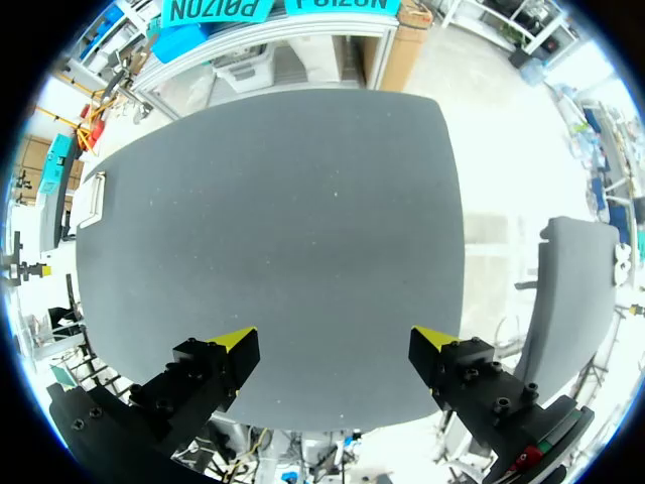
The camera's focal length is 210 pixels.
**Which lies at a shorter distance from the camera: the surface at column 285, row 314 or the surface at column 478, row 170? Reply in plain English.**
Pretty sure it's the surface at column 285, row 314.

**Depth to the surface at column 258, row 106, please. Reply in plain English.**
Roughly 326 mm from the viewpoint.

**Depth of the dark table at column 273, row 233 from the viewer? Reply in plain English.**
The dark table at column 273, row 233 sits about 326 mm away.

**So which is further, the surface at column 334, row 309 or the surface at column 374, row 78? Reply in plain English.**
That would be the surface at column 374, row 78.

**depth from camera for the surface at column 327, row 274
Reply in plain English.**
Somewhere near 325 mm.

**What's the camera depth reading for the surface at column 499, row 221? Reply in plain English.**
About 1076 mm from the camera.

